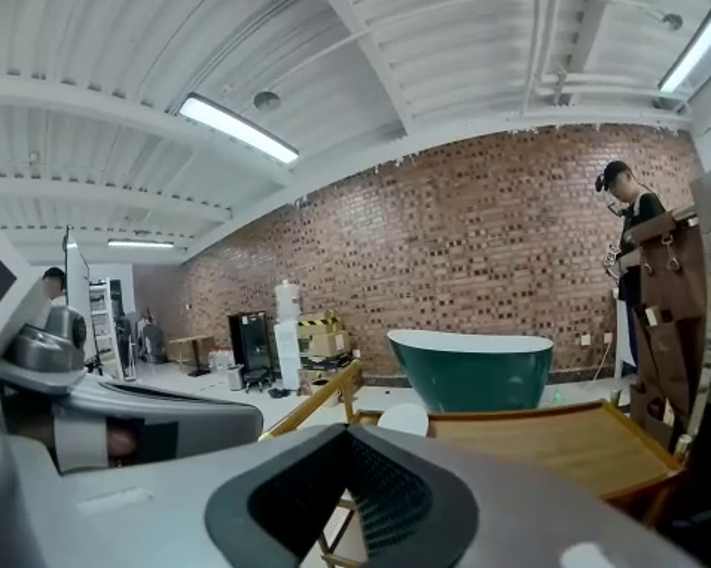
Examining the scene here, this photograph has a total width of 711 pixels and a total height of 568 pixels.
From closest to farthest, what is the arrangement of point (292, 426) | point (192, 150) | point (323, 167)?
point (292, 426), point (192, 150), point (323, 167)

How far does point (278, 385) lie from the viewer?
8.519ft

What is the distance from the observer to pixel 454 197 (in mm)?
2081

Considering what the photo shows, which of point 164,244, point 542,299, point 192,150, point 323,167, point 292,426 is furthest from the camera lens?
point 164,244

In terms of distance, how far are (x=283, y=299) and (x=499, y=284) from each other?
7.573ft

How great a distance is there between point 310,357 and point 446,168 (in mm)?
2445

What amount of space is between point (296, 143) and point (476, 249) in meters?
2.318

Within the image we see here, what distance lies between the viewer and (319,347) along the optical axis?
226.0 centimetres

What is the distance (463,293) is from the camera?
2030 mm

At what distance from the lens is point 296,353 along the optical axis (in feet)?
7.931

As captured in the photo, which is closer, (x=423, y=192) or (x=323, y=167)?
(x=423, y=192)

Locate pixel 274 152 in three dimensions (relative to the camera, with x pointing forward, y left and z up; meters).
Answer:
(1.977, 0.763, 1.288)

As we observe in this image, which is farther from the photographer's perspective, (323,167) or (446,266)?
(323,167)

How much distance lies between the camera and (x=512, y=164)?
183.1cm

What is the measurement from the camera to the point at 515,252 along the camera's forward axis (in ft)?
6.011

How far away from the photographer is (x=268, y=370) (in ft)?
9.230

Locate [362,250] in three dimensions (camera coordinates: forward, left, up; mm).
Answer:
(2506, -74, 375)

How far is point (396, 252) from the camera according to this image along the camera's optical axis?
2.331m

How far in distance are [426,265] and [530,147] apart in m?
1.600

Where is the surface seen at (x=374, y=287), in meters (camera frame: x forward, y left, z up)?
(2.436, -0.202, -0.038)

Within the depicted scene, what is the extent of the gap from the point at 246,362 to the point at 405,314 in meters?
2.222

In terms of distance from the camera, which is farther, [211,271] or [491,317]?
[211,271]

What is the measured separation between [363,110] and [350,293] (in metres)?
2.003
